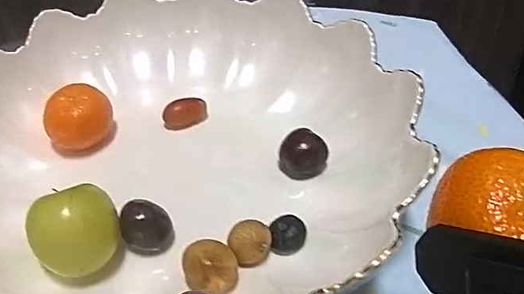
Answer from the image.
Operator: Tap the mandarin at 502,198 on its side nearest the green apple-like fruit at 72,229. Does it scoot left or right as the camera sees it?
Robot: Right
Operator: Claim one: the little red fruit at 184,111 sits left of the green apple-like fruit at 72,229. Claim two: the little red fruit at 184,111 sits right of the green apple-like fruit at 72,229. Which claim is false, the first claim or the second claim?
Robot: The first claim
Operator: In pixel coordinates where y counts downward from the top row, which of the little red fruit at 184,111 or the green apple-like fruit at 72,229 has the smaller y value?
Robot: The little red fruit
